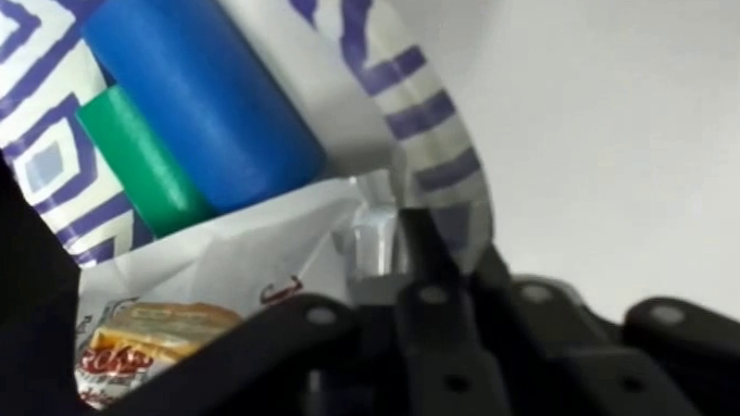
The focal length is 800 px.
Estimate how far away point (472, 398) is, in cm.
9.4
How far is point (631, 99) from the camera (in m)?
0.237
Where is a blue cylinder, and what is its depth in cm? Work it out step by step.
Location: (171, 48)
Edges: (154, 131), (254, 55)
Span in the image = √((254 − 154)² + (131 − 55)²) = 126 px
Physical span ≈ 3.2 cm
Distance from the camera = focal length × physical span ÷ span in the image = 800 × 3.2 ÷ 126 = 20.3 cm
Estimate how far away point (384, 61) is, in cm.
13.2
